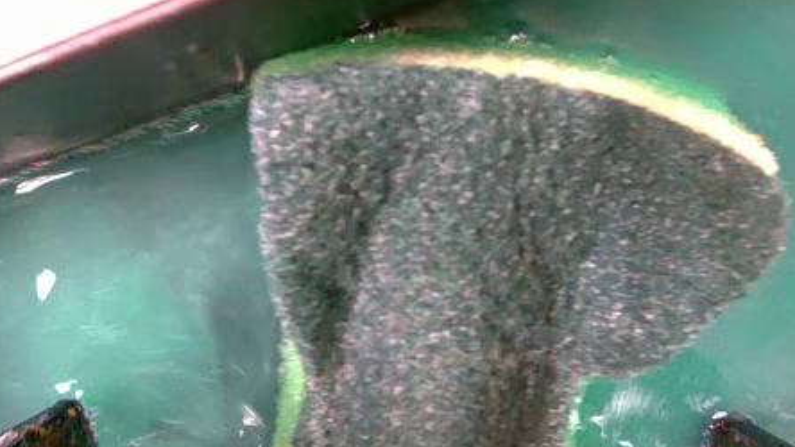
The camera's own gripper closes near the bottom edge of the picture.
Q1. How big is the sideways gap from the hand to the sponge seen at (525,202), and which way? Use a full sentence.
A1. Centering the tool tip on the sponge seen at (525,202) calls for a sideways translation of 0.8 inches to the right.

